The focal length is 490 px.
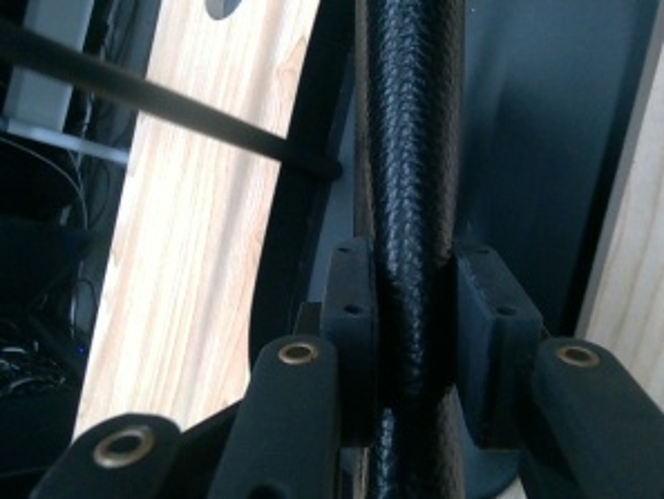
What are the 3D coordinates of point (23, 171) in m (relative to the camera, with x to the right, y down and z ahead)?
(-0.902, -0.230, 1.477)

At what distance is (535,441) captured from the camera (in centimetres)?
7.0

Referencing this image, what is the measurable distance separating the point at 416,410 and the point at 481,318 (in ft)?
0.08

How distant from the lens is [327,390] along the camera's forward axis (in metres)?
0.07

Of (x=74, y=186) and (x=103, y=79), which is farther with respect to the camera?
(x=74, y=186)

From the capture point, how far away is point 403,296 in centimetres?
9.5

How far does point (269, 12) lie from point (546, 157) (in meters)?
0.21

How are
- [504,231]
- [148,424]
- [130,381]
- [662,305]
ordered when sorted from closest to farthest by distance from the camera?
[148,424]
[662,305]
[504,231]
[130,381]

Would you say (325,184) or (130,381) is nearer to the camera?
(325,184)

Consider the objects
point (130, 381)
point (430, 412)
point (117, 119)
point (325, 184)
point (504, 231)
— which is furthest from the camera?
point (117, 119)

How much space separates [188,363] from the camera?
33.4 centimetres

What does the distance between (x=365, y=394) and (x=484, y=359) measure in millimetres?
20

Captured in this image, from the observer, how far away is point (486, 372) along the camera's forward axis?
0.255 feet

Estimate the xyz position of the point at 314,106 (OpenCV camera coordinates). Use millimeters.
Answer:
(-9, -76, 258)

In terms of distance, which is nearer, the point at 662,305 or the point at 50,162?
the point at 662,305

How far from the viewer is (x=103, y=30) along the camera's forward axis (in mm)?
1620

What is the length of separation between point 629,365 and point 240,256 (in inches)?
8.74

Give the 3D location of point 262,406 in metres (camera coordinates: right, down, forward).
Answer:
(-0.009, 0.020, 0.063)

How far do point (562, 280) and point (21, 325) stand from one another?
5.239 feet

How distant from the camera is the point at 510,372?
0.08 m

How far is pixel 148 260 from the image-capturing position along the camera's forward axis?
376 millimetres

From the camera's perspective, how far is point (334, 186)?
268 millimetres

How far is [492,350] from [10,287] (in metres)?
1.60
